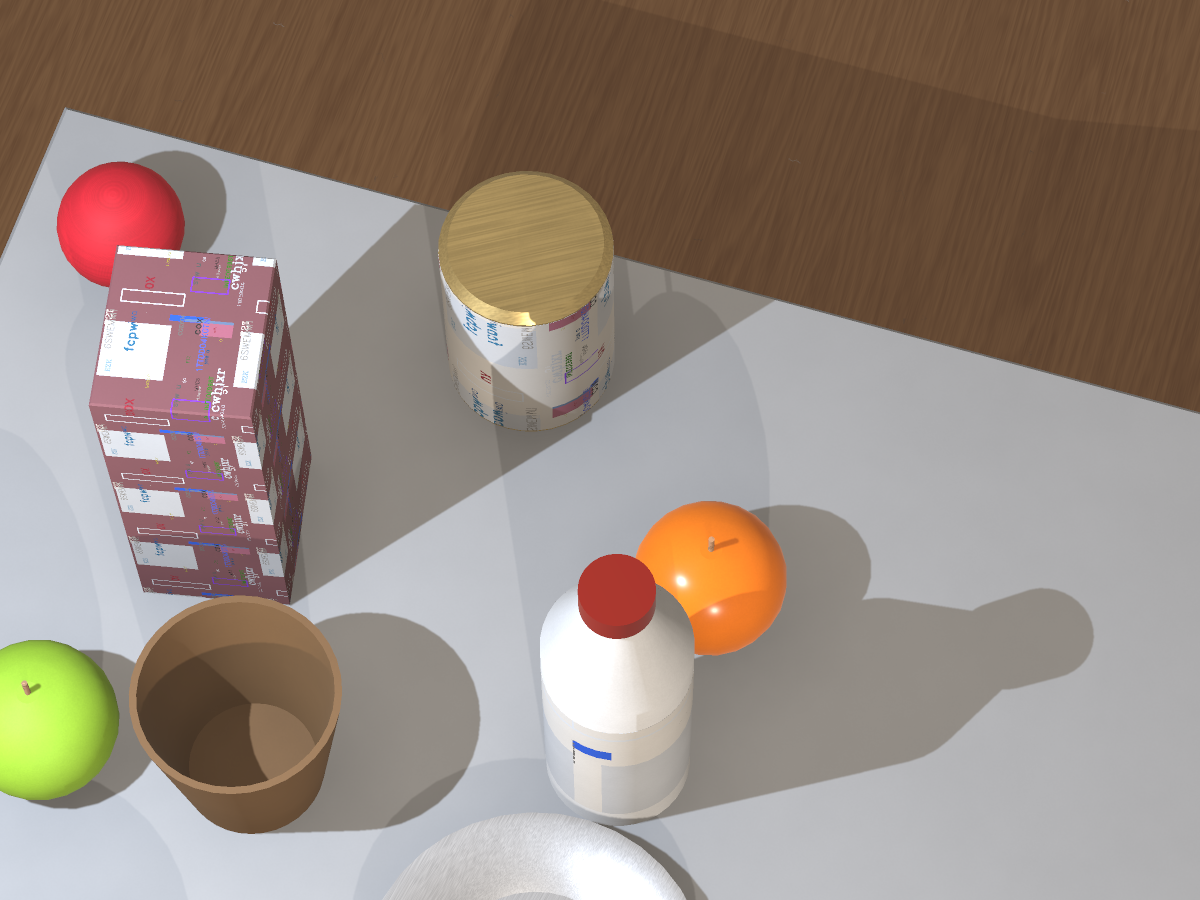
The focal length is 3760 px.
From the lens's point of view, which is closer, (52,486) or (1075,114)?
(52,486)

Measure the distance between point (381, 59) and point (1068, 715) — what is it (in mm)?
1031

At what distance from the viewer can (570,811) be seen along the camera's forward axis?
5.215 ft

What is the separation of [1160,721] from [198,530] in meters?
0.42

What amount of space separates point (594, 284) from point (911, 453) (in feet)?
0.58

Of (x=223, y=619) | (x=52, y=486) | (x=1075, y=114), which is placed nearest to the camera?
(x=223, y=619)

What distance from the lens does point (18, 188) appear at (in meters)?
2.46

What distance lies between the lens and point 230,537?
61.81 inches

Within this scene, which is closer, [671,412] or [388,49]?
[671,412]

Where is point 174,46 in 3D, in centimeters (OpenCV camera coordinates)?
(-28.4, -26.9, 250.9)

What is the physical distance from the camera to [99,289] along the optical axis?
1698 mm

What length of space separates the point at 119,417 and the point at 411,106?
1.04 meters

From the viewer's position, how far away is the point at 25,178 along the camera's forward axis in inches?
97.10

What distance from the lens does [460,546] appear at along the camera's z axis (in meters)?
1.64

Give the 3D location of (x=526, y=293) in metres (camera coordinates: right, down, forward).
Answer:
(-0.031, -0.065, 1.572)

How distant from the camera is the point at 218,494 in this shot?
1.53 meters

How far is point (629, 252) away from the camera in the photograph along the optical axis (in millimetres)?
2440
